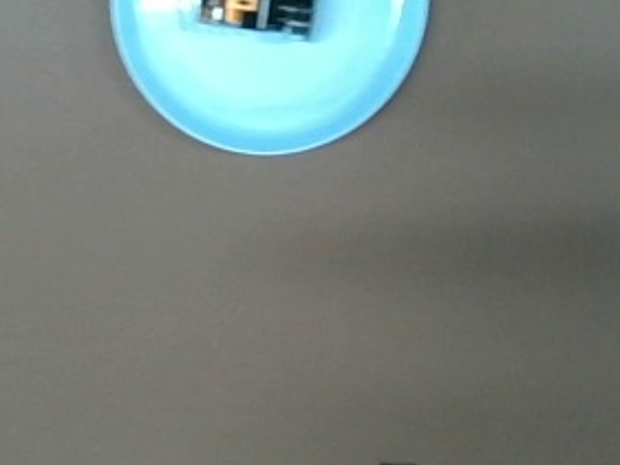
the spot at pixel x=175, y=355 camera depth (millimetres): 568
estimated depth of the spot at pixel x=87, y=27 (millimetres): 519
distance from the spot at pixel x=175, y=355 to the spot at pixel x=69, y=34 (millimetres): 222
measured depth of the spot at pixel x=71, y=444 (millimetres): 581
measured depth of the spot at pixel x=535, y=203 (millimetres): 550
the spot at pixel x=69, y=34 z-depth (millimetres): 520
